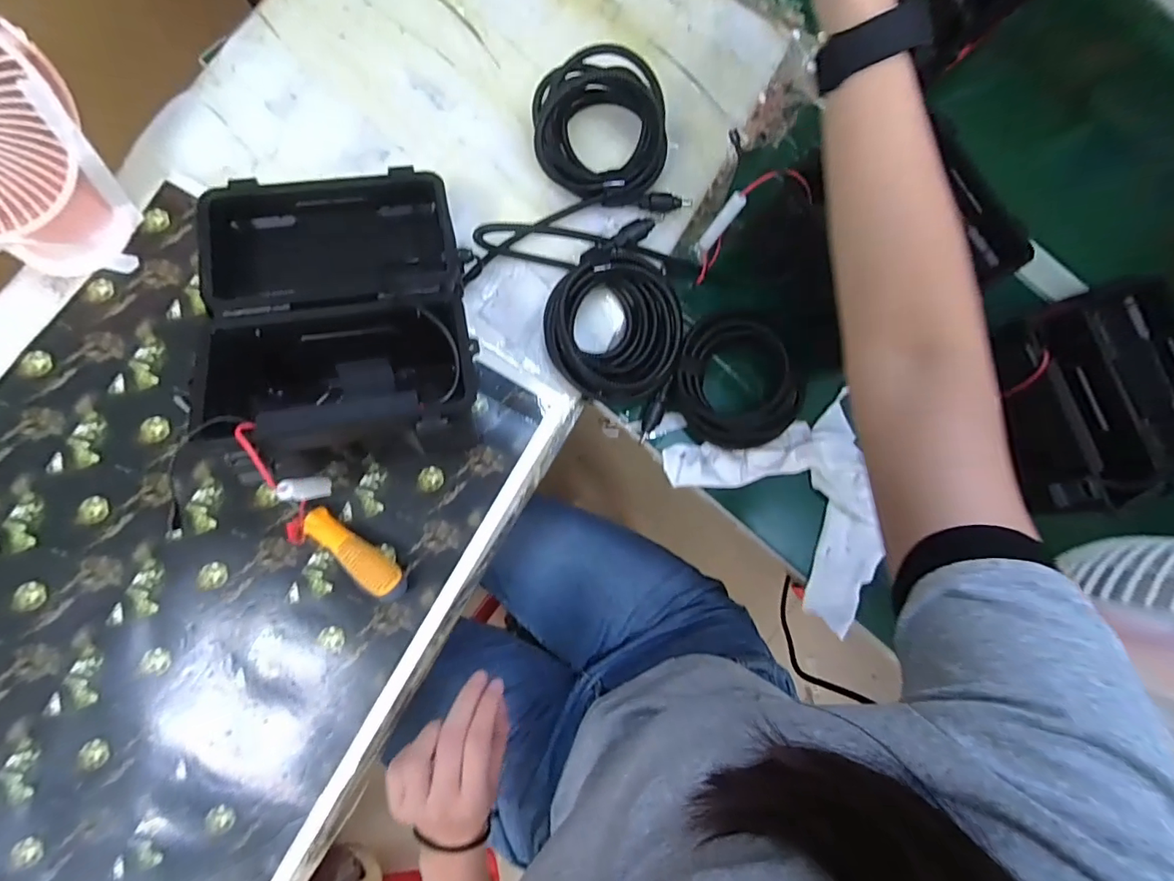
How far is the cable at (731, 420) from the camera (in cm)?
45.4
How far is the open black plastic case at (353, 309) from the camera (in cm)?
38.9
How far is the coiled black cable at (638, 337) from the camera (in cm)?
44.2
